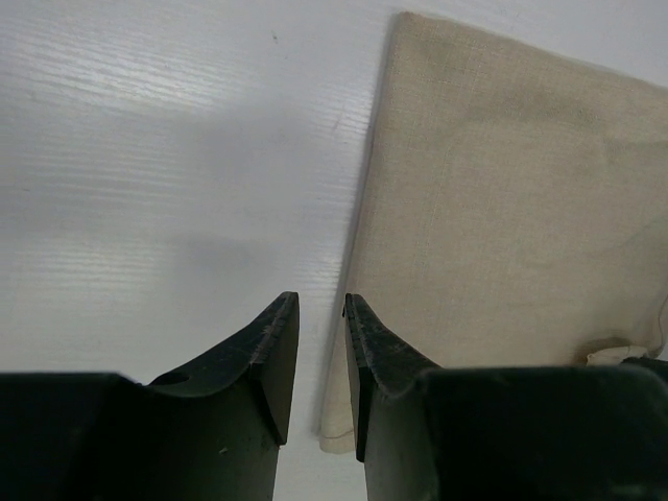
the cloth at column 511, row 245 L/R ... right
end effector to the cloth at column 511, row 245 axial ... 8.3 cm
